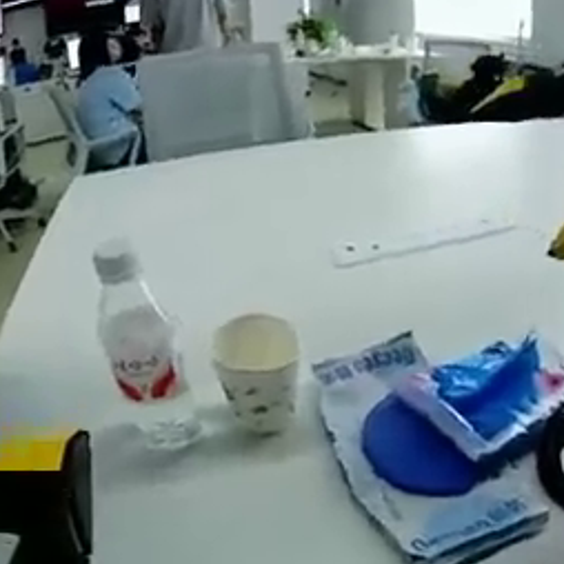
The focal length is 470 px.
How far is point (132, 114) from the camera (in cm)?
233.5
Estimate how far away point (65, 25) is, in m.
2.73
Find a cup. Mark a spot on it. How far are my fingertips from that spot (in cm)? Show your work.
Where the fingertips would meet: pixel (313, 417), depth ≈ 12.4 cm
Cup: pixel (256, 345), depth ≈ 37.0 cm
Ahead = object depth − fingertip depth = 37.0 − 12.4 = 24.6 cm
Right of the fingertips ≈ -5.1 cm
Down from the fingertips ≈ 3.8 cm
Total distance = √(ahead² + right² + down²) = √(24.6² + (-5.1)² + 3.8²) = 25.4 cm
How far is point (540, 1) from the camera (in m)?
2.70
